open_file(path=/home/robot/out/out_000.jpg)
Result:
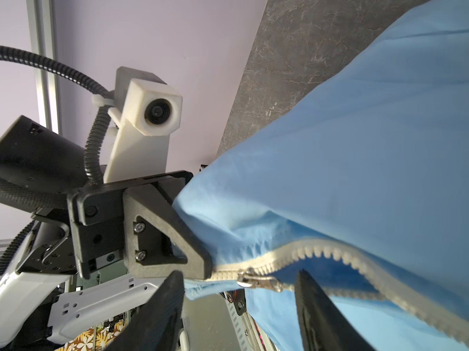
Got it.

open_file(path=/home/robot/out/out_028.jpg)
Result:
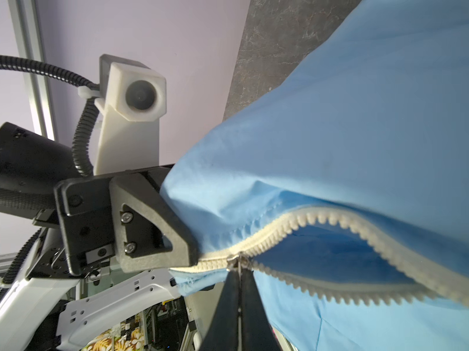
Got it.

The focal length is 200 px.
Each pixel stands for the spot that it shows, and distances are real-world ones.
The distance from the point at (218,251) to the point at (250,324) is 0.045 m.
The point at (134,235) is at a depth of 0.141 m.
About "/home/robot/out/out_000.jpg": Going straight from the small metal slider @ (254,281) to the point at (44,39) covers 0.512 m.
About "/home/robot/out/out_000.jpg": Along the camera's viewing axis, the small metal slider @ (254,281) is 0.106 m out.
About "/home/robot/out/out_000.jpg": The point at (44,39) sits 0.351 m from the camera.
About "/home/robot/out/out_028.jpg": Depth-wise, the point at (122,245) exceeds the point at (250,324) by 0.082 m.
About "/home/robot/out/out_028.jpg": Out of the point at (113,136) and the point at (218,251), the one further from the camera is the point at (113,136).
